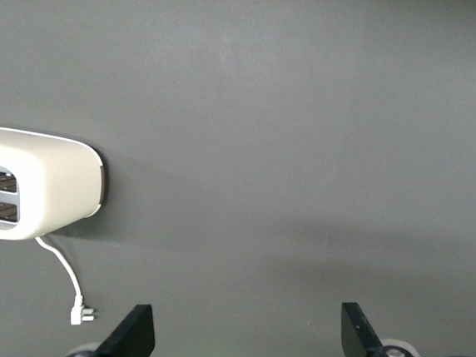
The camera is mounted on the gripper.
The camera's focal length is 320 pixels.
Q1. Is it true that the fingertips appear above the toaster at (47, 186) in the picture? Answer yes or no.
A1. No.

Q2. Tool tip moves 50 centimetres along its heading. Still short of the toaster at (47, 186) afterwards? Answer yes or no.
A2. No

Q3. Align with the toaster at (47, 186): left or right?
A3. My answer: left.

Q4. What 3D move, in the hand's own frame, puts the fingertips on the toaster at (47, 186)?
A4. You'd move 29.2 centimetres to the left, 6.0 centimetres up and 27.6 centimetres forward.

